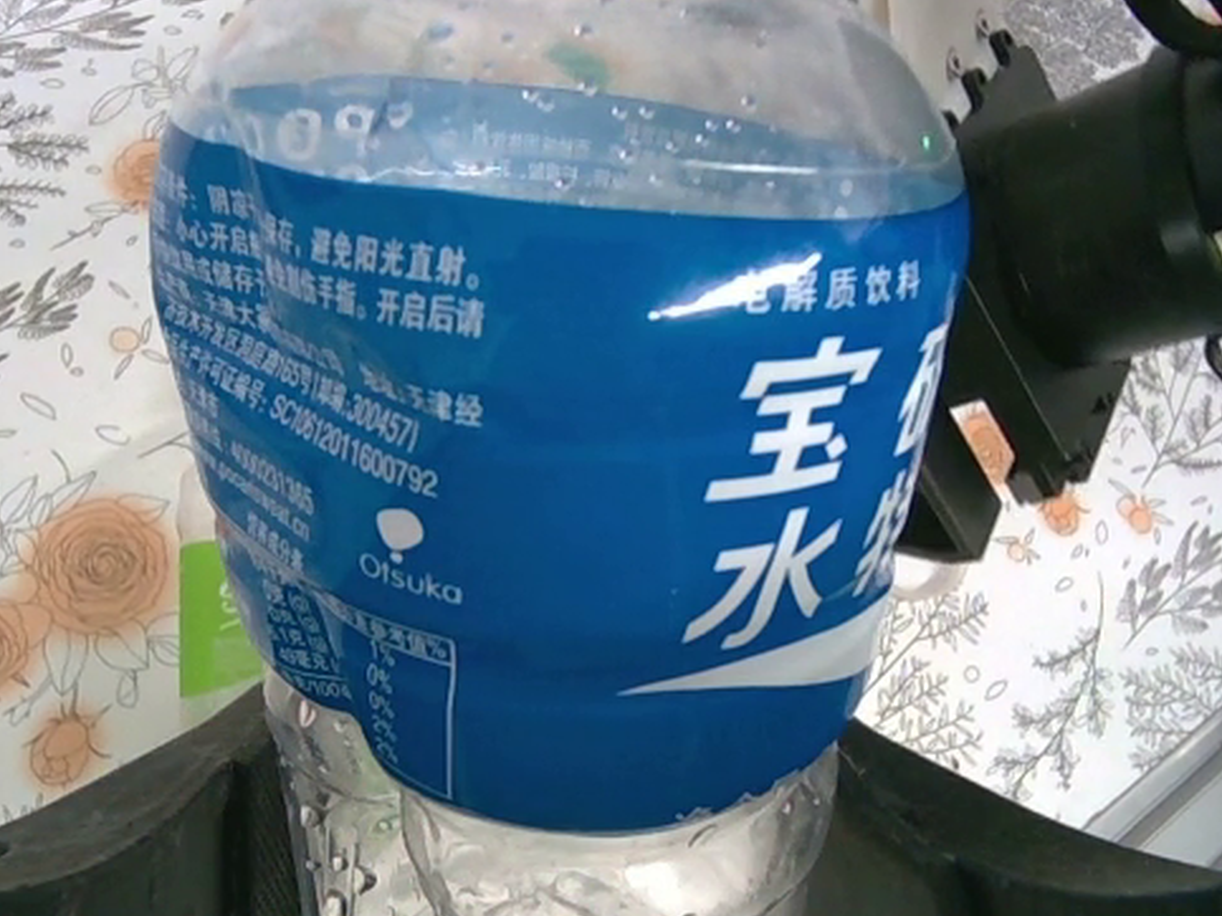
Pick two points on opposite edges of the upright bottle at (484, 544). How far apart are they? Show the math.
True size ≈ 5.4 cm
Edges: (221, 544), (894, 544)
Apparent size = 894 - 221 = 673 px
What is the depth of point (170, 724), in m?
0.302
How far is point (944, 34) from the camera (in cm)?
21.2
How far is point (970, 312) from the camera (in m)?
0.205
